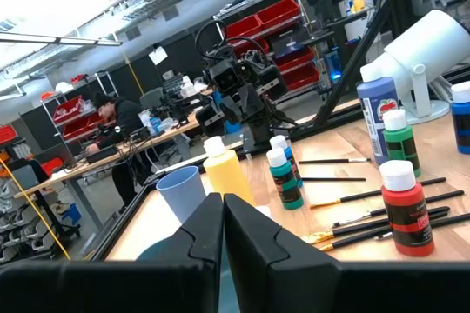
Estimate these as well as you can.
Q: Does the blue cup at (180, 188) lie on the left-hand or right-hand side of the gripper?
A: Left.
Q: how far is the white cap at (397, 169) in front of gripper along the direction its pointing
A: 15.4 cm.
Q: Determine whether the small teal-banded bottle at (280, 168) is within 50 cm of the end-effector fingertips.
A: Yes.
Q: How much farther forward along the gripper's pointing direction is the blue cup at (180, 188) than the fingertips?
A: 32.5 cm.
Q: Lateral offset, tool tip to the yellow bottle at (228, 181)?
A: 3.2 cm to the right.
Q: 13 cm forward along the gripper axis — would that still leave it short of the yellow bottle at (228, 181)?
A: Yes.
Q: The white cap at (397, 169) right of the gripper?
A: Yes.
